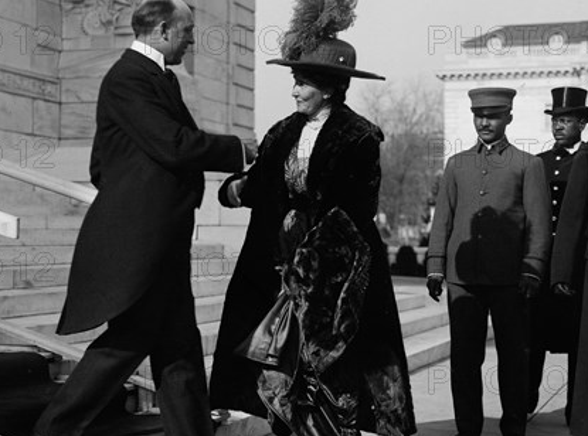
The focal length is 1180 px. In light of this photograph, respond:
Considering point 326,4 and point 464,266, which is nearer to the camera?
point 326,4

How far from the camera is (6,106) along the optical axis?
1105 centimetres

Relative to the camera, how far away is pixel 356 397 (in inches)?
202

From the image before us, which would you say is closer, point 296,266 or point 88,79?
point 296,266

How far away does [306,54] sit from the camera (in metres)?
5.24

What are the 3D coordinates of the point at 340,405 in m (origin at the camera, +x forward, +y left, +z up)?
(5.06, -0.20, -0.81)

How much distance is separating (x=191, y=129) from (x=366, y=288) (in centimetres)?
108

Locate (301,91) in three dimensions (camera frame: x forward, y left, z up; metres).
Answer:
(5.22, -0.03, 0.56)

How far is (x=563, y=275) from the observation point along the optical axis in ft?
19.6

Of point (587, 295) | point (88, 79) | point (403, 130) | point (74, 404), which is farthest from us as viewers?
point (403, 130)

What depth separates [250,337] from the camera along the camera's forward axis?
5.16 m

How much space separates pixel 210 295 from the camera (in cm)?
951

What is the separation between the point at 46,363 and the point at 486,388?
4.37m

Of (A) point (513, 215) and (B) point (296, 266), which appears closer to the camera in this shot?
(B) point (296, 266)

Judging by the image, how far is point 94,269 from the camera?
460 cm

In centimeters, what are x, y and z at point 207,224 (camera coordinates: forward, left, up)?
(1154, 85, -6)

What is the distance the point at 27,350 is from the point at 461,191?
2676 mm

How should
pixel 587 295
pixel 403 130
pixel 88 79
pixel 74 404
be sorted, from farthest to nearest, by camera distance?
pixel 403 130 → pixel 88 79 → pixel 587 295 → pixel 74 404

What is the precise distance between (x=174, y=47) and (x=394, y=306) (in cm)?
157

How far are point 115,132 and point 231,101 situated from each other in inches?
473

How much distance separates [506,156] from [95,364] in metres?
3.17

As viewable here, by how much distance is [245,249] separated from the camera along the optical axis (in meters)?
5.31

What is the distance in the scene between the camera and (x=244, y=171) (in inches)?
210
